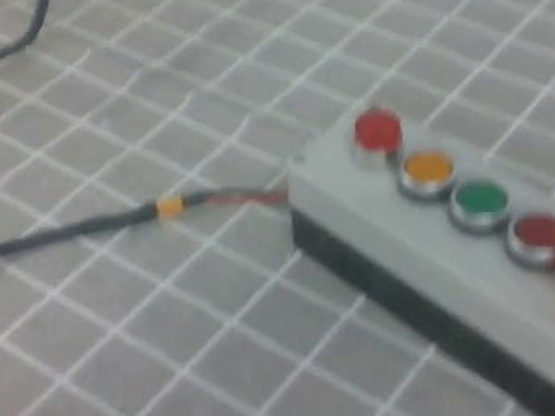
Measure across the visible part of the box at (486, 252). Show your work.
Physical size ≈ 9.1 cm
Endpoints: (427, 337), (533, 188)
Size in pixels = √((533 - 427)² + (337 - 188)²) = 183 px
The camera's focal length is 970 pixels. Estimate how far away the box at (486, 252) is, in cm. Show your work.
Distance from the camera = focal length × physical size / size in pixels = 970 × 9.1 / 183 = 48.2 cm
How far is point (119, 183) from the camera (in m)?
0.596
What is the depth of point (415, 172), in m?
0.476
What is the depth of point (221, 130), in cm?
62.4
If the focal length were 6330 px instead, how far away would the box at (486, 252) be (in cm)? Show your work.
Distance from the camera = focal length × physical size / size in pixels = 6330 × 9.1 / 183 = 314.8 cm
